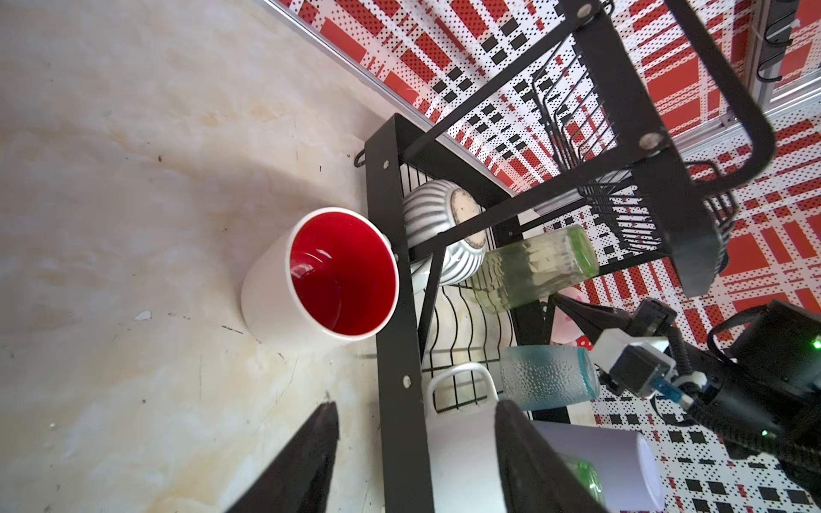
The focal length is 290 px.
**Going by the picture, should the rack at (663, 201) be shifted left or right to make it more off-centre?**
right

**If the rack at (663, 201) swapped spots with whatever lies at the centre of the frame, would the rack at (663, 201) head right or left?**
left

